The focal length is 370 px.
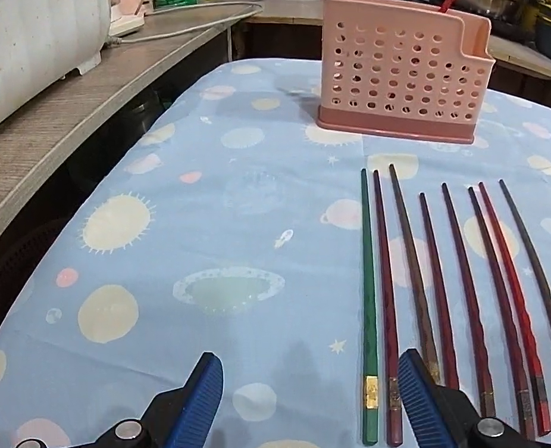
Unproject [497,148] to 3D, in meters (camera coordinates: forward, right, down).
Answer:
(0.369, 0.258, -0.095)

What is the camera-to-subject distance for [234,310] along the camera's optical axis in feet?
0.750

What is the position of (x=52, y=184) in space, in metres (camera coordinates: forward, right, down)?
(0.621, -0.440, -0.086)

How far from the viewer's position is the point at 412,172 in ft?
1.078

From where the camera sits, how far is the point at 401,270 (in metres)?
0.247

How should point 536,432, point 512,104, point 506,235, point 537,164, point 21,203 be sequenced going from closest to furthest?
point 536,432 → point 21,203 → point 506,235 → point 537,164 → point 512,104

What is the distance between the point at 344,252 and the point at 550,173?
291 mm

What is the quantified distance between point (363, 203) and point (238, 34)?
0.695m

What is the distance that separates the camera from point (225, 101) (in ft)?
1.472

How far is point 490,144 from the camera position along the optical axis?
0.376 meters

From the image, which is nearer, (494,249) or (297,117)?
(494,249)

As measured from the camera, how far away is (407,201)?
0.981ft

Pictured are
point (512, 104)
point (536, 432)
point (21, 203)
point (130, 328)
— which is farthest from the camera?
point (512, 104)

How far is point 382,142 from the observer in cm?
36.8

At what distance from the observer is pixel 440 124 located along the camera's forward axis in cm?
36.6

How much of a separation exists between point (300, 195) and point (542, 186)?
266 millimetres

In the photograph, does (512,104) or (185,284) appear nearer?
(185,284)

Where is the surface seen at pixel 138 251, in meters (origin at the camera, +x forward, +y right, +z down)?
(0.270, -0.106, 0.019)

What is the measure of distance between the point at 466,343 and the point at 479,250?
0.291 ft

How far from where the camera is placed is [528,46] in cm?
74.6

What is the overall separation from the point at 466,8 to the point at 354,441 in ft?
3.394

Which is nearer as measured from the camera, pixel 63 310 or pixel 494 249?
pixel 63 310

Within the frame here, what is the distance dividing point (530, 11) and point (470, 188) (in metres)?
0.962
